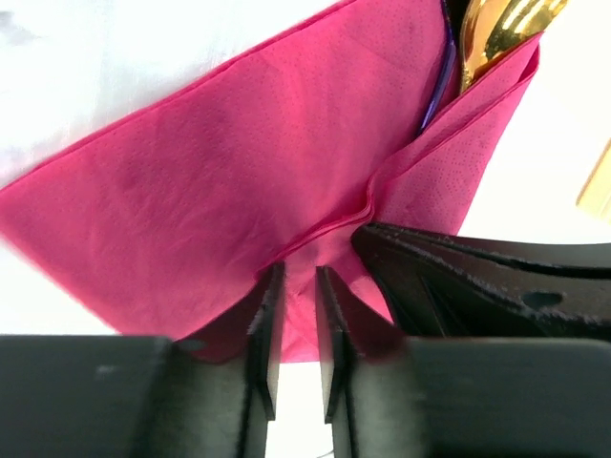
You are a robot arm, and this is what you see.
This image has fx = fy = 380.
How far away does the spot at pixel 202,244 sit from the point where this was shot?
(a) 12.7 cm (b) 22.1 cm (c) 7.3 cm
a
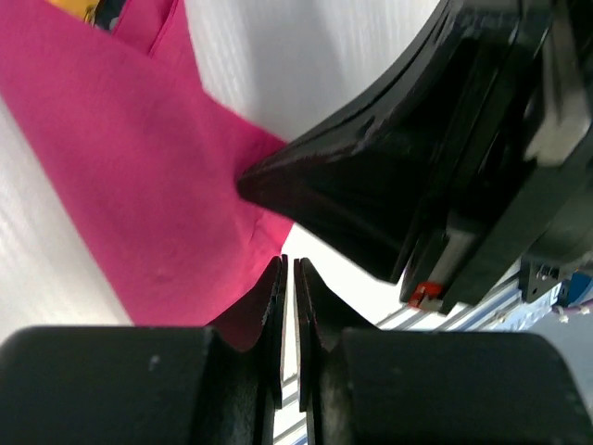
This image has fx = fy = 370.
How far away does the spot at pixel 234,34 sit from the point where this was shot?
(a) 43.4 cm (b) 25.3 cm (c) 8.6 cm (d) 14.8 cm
d
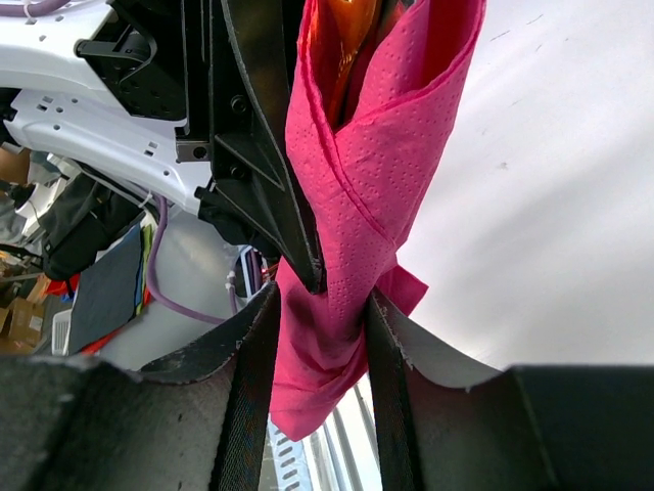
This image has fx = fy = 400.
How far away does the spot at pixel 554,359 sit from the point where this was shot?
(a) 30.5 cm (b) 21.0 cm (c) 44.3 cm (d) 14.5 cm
a
